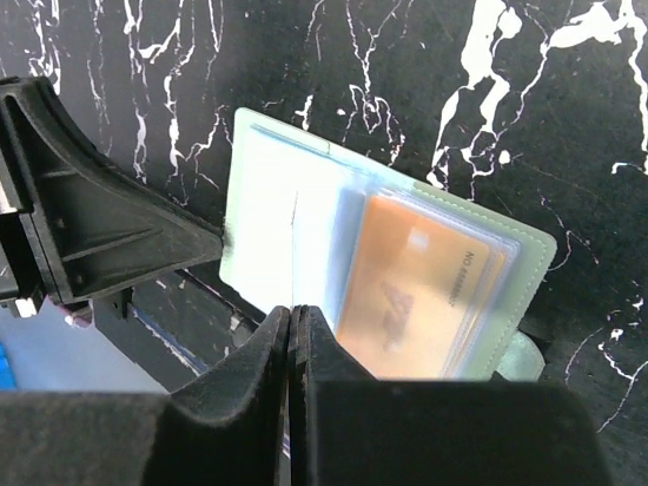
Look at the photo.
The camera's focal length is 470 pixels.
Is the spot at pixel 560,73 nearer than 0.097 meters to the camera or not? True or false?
false

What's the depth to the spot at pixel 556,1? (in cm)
14.5 centimeters

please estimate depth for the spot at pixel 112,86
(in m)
0.300 meters

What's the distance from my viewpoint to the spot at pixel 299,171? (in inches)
8.5 inches

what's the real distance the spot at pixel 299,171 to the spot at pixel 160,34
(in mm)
122 millimeters

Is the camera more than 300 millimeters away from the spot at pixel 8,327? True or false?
true

